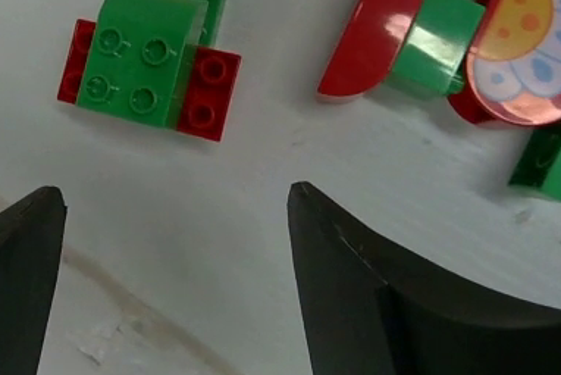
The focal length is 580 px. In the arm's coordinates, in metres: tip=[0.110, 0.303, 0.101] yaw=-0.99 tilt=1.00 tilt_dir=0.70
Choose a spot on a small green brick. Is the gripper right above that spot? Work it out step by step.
Small green brick: pixel (438, 40)
Spot straight below the gripper: (222, 192)
Offset right in the picture ≈ 0.076 m
Offset up in the picture ≈ 0.049 m
Picture right, in the arm's axes = (cos(yaw), sin(yaw)) = (cos(-0.99), sin(-0.99)) = (0.549, -0.836)
Picture up, in the arm's axes = (-sin(yaw), cos(yaw)) = (0.836, 0.549)
Move = offset right × picture right + offset up × picture up = 0.076 × (0.549, -0.836) + 0.049 × (0.836, 0.549) = (0.083, -0.037) m
Target = tip + move = (0.110, 0.303) + (0.083, -0.037) = (0.193, 0.266) m
Length of the move = √(0.083² + (-0.037)²) = 0.091 m
Lined up (within 0.02 m)? 0.091 ≥ 0.02, so no
